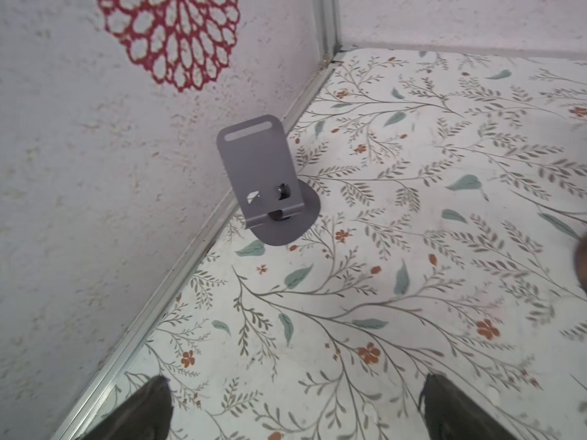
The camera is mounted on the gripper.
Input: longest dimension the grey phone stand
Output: 118 mm.
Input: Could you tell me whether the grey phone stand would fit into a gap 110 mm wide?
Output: Yes.
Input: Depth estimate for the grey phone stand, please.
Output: 249 mm.
